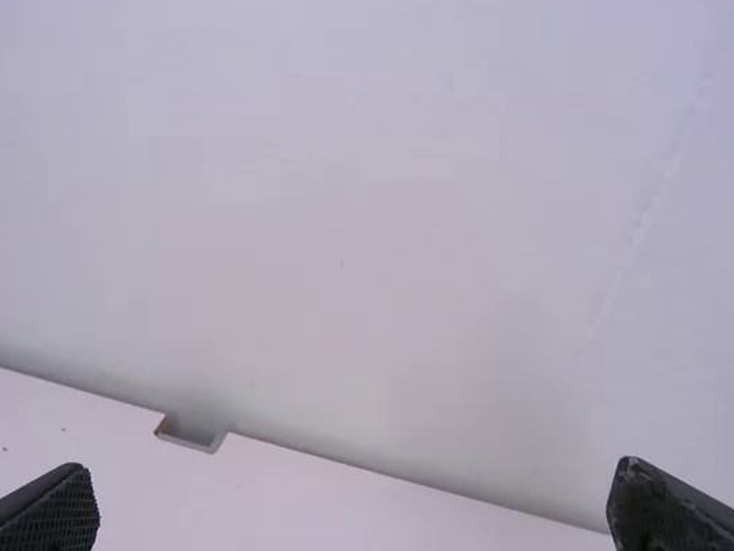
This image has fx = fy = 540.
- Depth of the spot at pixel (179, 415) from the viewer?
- 55.3 centimetres
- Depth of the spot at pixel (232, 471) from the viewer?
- 48.2 centimetres
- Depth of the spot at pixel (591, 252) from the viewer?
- 39.7 centimetres
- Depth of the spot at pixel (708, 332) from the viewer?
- 40.8 centimetres
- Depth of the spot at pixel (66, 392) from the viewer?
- 52.8 centimetres
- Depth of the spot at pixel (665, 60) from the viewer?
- 33.7 centimetres
